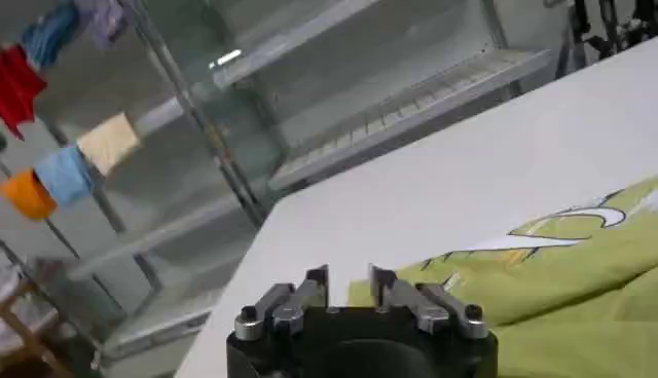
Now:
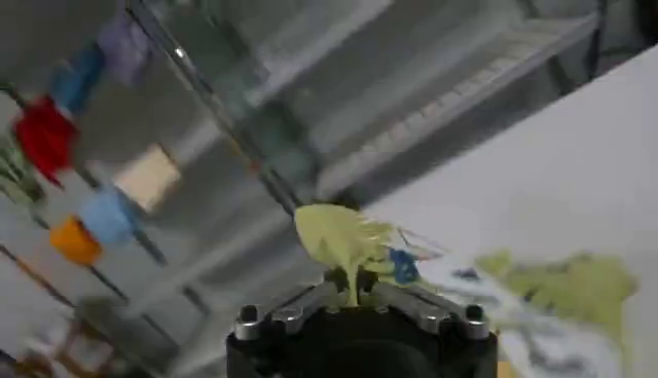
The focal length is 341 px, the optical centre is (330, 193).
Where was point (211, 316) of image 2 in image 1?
[161, 290]
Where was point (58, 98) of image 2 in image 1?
[29, 50]
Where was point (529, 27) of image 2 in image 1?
[496, 55]
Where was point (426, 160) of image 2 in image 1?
hidden
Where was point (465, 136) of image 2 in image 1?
hidden
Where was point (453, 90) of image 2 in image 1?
[415, 103]
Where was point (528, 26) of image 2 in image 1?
[496, 53]
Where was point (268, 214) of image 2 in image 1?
[224, 197]
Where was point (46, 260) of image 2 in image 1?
[4, 212]
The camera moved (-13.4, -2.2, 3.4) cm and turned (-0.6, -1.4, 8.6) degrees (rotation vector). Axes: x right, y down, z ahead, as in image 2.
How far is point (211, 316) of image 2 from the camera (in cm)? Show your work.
In image 1: (161, 290)
Lens distortion: small
With the camera's turn undone = (161, 290) rotated by (0.6, 1.4, -8.6) degrees = (188, 308)
Disparity in x = 188 - 211 = -23 px
Pixels from centre = 188 - 330 = -142 px
Depth = (focal length · move right - pixels from centre · move ahead) / disparity = (341 · (-13.4) - (-142) · 3.4) / (-23) = (-4569.4 - (-482.8)) / (-23) = -4086.6 / (-23) = 177.7 cm
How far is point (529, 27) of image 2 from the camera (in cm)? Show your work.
In image 1: (496, 55)
Lens distortion: small
With the camera's turn undone = (496, 55) rotated by (0.6, 1.4, -8.6) degrees = (484, 25)
Disparity in x = 484 - 529 = -45 px
Pixels from centre = 484 - 330 = 154 px
Depth = (focal length · move right - pixels from centre · move ahead) / disparity = (341 · (-13.4) - 154 · 3.4) / (-45) = (-4569.4 - 523.6) / (-45) = -5093 / (-45) = 113.2 cm
